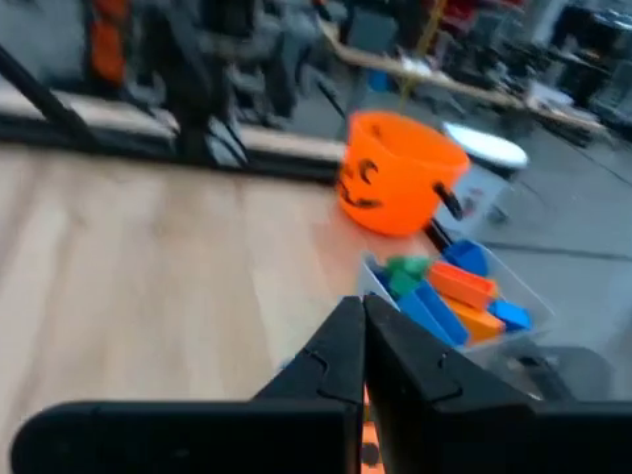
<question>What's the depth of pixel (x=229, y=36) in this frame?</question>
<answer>Looks like 40.2 cm.</answer>
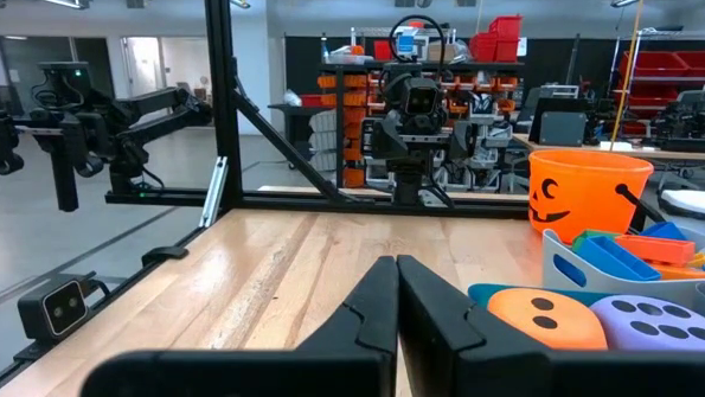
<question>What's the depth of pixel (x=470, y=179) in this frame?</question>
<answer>Looks like 227.4 cm.</answer>
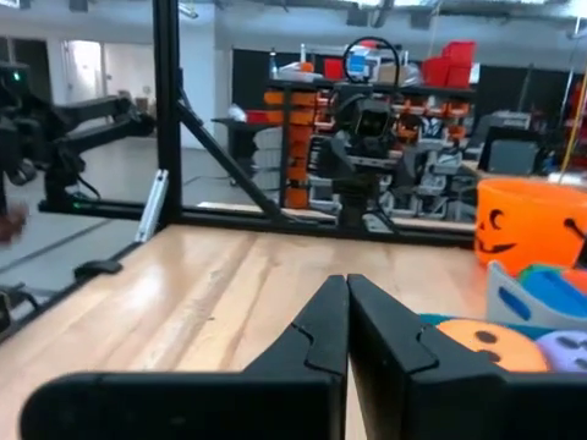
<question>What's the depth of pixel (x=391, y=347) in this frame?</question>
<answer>Looks like 6.4 cm.</answer>
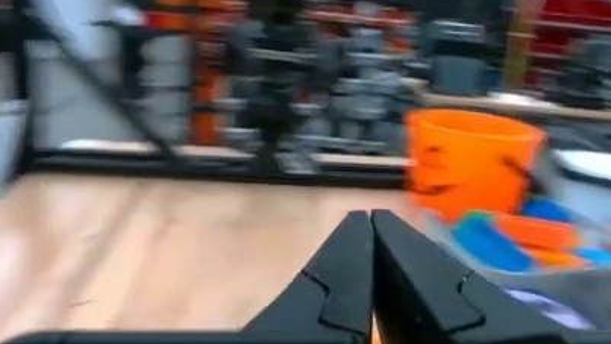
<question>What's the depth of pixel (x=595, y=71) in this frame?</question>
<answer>Looks like 259.7 cm.</answer>
